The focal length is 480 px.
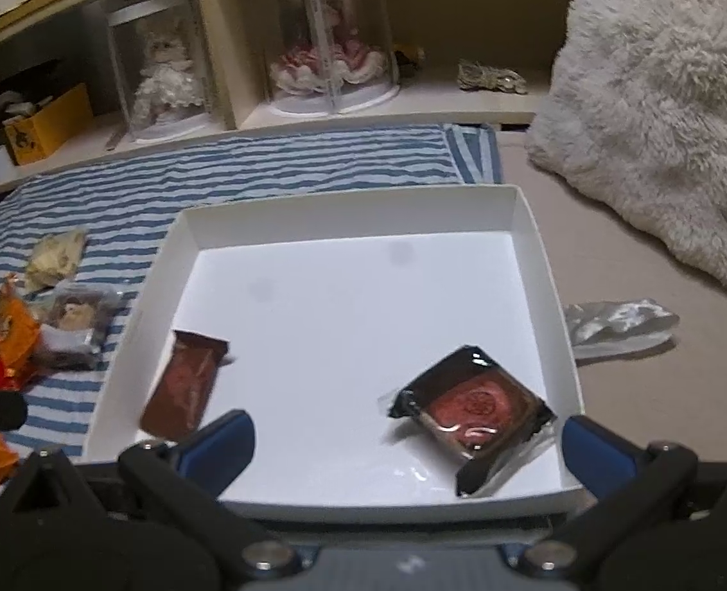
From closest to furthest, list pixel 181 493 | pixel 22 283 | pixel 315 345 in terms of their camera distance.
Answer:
pixel 181 493, pixel 315 345, pixel 22 283

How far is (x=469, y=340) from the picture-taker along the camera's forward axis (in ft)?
1.164

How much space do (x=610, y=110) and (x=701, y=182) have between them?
114 millimetres

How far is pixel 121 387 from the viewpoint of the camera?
0.325m

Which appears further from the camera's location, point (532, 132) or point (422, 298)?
point (532, 132)

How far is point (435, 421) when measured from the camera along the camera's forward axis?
27.7 centimetres

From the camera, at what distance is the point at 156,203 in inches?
20.84

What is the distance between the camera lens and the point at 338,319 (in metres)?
0.385

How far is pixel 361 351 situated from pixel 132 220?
0.339 meters

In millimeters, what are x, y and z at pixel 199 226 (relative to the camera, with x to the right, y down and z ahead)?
(-162, -68, 449)

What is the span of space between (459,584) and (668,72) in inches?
17.42

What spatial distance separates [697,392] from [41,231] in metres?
0.754

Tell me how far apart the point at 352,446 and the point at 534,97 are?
21.84 inches

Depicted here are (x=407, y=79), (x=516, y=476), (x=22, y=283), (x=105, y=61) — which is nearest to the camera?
(x=516, y=476)

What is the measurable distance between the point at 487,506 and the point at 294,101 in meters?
0.586

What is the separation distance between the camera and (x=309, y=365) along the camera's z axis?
0.357 m

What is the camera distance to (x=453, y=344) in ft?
1.166

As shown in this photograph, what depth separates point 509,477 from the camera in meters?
0.274

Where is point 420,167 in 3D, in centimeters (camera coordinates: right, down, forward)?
(6.1, -13.9, 50.8)

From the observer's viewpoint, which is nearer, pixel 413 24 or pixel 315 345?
pixel 315 345

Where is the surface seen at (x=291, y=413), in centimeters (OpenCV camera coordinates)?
(-5.2, 8.3, 33.0)

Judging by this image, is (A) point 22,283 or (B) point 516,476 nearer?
(B) point 516,476

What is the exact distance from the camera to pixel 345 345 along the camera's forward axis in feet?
1.200
